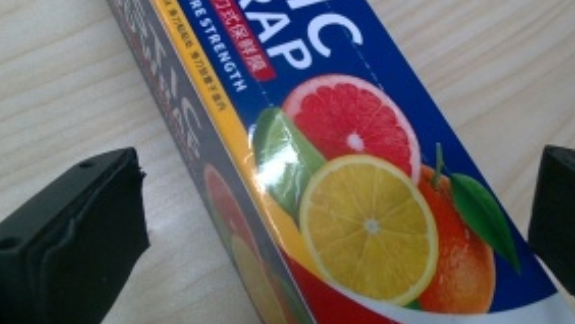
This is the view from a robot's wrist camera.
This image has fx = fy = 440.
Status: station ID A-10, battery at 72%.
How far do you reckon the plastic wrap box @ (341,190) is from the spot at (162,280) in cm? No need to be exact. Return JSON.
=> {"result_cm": 6}
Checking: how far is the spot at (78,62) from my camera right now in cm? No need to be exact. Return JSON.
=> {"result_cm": 15}
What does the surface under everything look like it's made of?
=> Light-coloured wood or wood-effect laminate.
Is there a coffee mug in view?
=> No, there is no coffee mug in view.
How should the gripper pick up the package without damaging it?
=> Grip it gently across its narrow width so the cardboard doesn't get crushed.
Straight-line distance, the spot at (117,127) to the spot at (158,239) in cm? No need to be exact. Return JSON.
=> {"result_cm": 4}
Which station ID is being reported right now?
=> The reported station ID is A-10.
